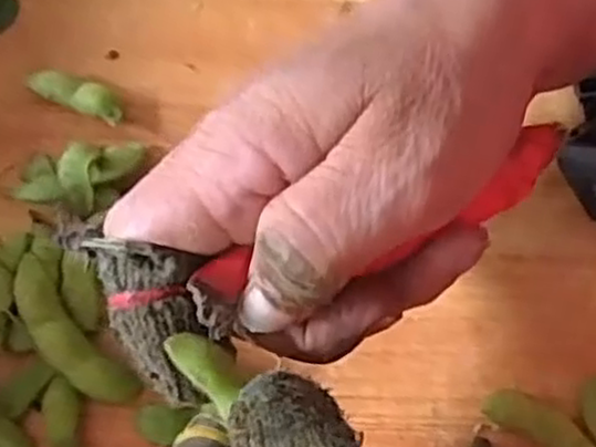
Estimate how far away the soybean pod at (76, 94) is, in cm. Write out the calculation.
Endpoints: (28, 76), (124, 111)
Physical size ≈ 3.7 cm
Apparent size = √((124 − 28)² + (111 − 76)²) = 102 px
Focal length ≈ 810 px
Distance from the camera = focal length × physical size / apparent size = 810 × 3.7 / 102 = 29.4 cm
